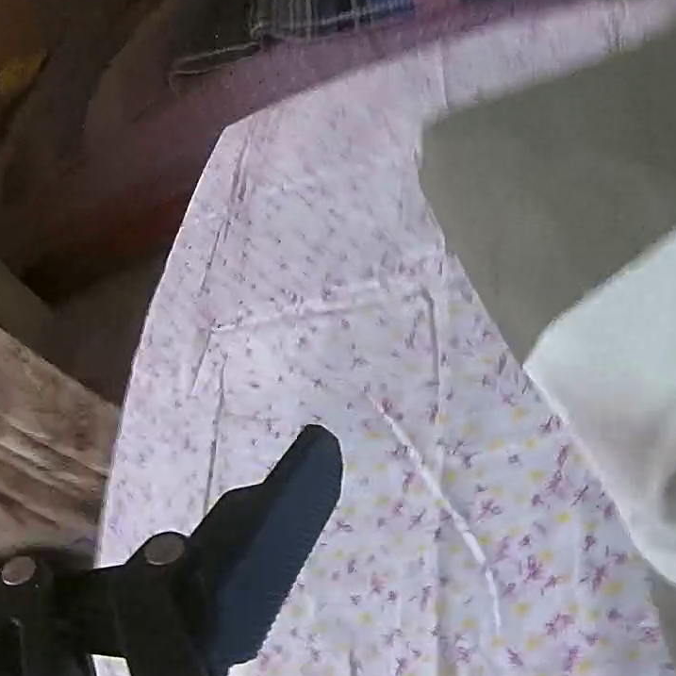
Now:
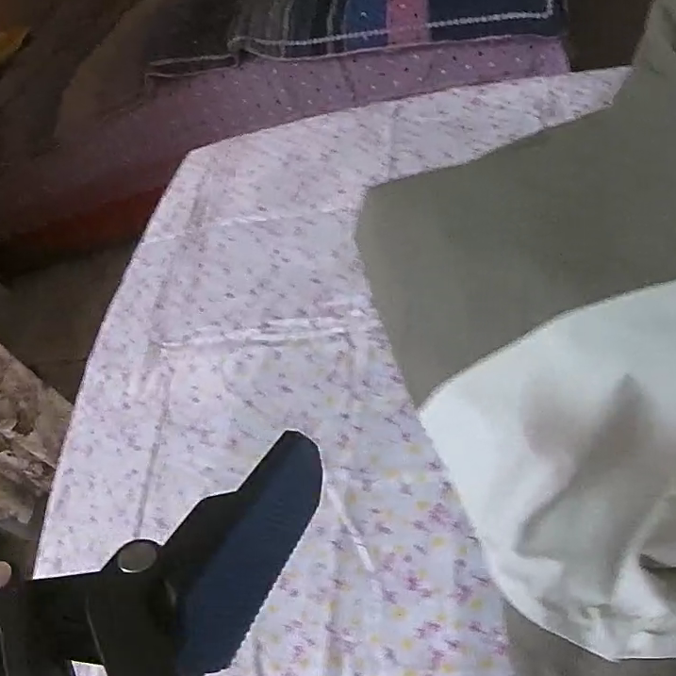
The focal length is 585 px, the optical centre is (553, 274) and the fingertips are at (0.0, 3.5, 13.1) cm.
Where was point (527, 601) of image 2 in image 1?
out of view
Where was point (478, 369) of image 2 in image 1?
[592, 300]
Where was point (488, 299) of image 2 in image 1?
[586, 223]
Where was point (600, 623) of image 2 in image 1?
out of view
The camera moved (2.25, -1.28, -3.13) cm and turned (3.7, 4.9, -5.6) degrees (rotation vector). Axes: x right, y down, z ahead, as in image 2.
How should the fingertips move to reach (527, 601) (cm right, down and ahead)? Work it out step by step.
Match in image 1: out of view, so can't triangulate
Estimated depth ≈ 16.2 cm
Right of the camera ≈ -0.8 cm
Down from the camera ≈ 10.2 cm
From the fingertips = (right, down, depth) - fingertips = (-0.8, 10.2, 16.2) - (0.0, 3.5, 13.1) = (-0.8, 6.7, 3.1) cm
Is that point where the fingertips would close? no
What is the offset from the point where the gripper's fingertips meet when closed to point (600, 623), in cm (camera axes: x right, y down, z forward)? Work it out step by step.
Match in image 1: out of view, so can't triangulate
Estimated depth ≈ 15.0 cm
Right of the camera ≈ 1.4 cm
Down from the camera ≈ 10.3 cm
From the fingertips = (right, down, depth) - fingertips = (1.4, 10.3, 15.0) - (0.0, 3.5, 13.1) = (1.4, 6.8, 1.9) cm
Is that point where the fingertips would close? no
